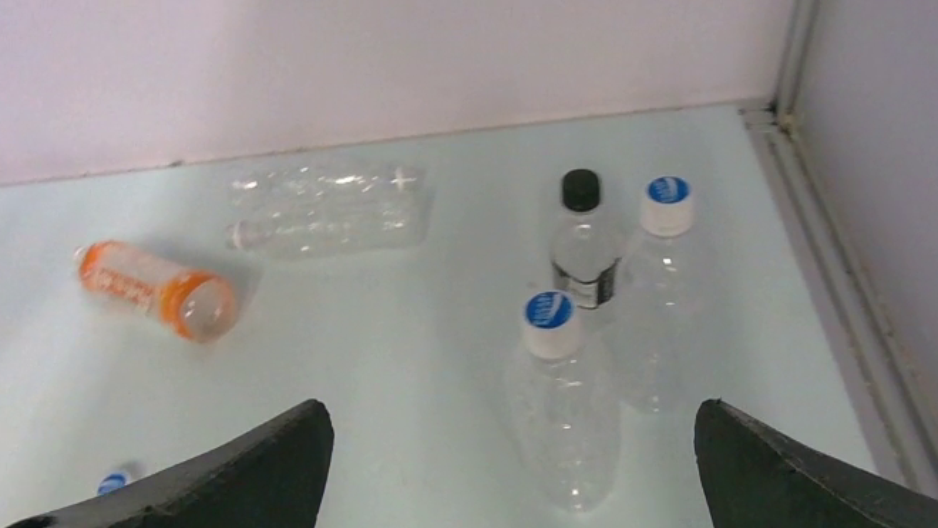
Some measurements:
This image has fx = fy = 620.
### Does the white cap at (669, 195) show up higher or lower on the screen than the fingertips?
higher

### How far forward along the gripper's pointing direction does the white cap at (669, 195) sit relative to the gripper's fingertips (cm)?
~20.0 centimeters

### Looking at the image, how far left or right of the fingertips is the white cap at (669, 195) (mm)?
89 millimeters right

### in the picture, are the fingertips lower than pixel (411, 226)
yes

